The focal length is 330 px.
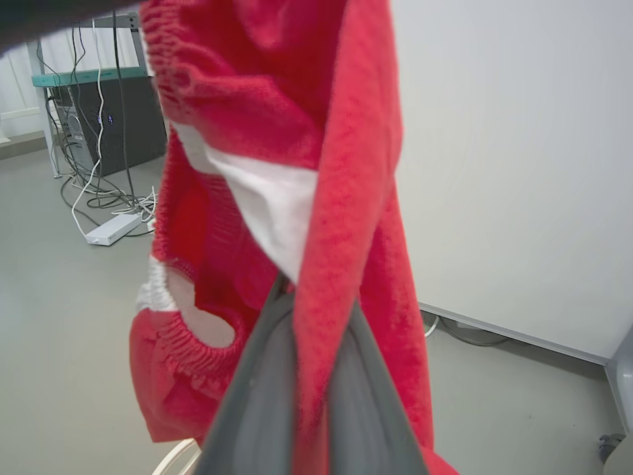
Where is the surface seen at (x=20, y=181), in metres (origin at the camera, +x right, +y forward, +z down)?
(-1.651, 1.722, -0.311)

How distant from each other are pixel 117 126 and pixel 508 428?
2124 millimetres

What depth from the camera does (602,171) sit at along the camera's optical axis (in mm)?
482

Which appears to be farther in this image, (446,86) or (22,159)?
(22,159)

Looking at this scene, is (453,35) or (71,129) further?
(71,129)

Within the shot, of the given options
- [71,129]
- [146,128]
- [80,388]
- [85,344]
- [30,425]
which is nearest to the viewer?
[30,425]

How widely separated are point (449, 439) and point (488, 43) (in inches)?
25.80

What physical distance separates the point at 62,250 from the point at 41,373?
57.4 centimetres

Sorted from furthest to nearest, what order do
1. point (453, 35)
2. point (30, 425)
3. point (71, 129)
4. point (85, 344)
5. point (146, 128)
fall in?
point (146, 128), point (71, 129), point (85, 344), point (30, 425), point (453, 35)

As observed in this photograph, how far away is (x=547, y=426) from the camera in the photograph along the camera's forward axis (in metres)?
0.577

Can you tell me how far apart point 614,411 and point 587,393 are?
0.049m

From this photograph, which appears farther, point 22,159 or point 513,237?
point 22,159

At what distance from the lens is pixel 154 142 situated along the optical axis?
2139 millimetres

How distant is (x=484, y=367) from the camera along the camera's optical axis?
692mm

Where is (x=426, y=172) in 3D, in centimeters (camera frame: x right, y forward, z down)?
(20.8, 61.1, -12.3)

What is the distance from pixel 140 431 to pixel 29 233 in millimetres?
1094

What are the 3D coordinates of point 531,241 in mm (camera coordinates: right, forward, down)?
(388, 577, 7)

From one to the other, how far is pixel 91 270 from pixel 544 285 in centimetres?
120.6

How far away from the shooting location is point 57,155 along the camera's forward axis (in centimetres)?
176.3

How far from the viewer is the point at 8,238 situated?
1182 mm

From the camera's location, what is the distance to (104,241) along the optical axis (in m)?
1.134

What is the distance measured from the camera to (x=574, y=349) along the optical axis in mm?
629

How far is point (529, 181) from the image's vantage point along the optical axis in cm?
53.7
